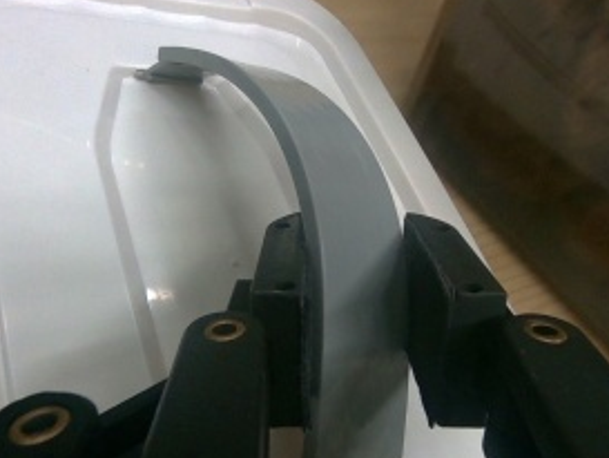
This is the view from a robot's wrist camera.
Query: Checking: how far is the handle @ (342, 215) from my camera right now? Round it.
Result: 10 cm
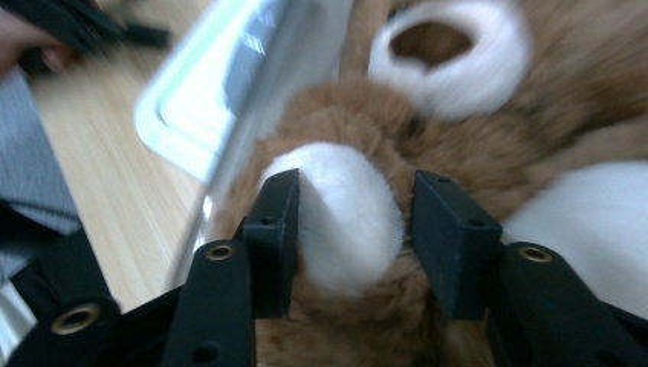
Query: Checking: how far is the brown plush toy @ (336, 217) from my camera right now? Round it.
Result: 11 cm
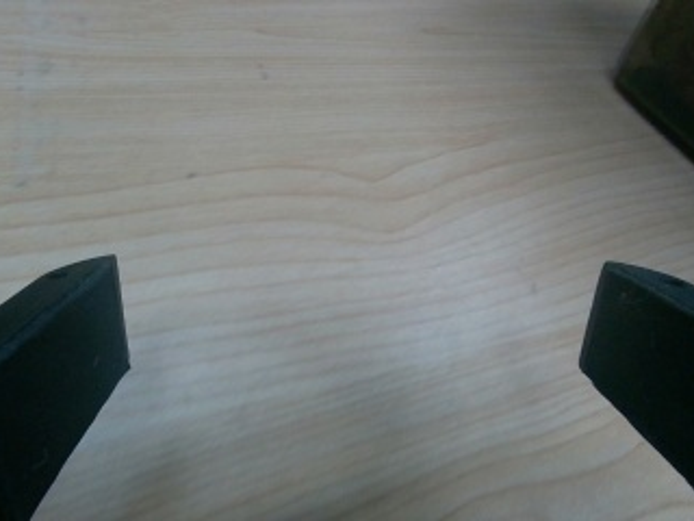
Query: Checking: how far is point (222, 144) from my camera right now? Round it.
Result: 18 cm
